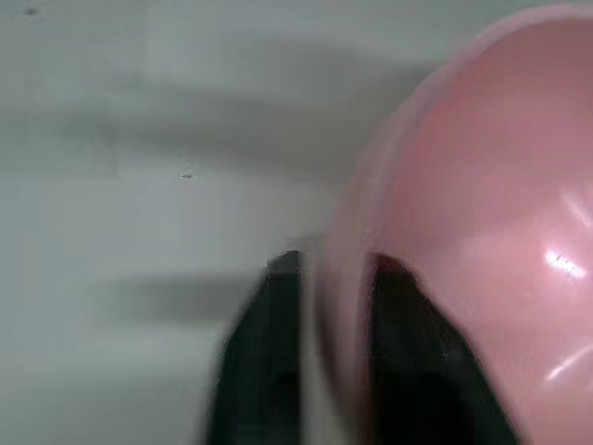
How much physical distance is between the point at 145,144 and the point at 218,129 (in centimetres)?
2.1

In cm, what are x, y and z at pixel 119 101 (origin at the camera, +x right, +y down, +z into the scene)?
(-4.8, -3.3, 10.1)

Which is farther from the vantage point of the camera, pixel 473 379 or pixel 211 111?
pixel 211 111

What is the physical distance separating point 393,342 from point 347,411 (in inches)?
0.70

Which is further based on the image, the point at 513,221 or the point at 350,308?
the point at 513,221

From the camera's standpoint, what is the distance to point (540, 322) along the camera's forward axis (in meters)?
0.130

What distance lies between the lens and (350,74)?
0.114 meters

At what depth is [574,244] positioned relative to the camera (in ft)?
0.433

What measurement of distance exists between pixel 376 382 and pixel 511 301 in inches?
3.38

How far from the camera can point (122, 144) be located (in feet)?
0.331

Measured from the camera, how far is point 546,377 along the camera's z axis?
131mm

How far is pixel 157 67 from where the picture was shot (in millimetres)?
103

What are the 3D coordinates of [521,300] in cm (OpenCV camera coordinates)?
(8.1, 2.8, 12.8)

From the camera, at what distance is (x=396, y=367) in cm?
6.3

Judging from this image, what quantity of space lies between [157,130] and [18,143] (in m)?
0.034

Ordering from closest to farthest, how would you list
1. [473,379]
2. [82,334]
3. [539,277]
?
[473,379]
[82,334]
[539,277]

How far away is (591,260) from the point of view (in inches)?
5.19

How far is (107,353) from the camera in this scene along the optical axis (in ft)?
0.315

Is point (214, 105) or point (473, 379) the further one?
point (214, 105)

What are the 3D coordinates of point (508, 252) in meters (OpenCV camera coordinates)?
(0.076, 0.011, 0.127)

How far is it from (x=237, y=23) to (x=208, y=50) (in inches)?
0.49

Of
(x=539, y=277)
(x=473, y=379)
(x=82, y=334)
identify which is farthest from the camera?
(x=539, y=277)

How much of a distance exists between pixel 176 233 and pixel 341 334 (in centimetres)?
5.7
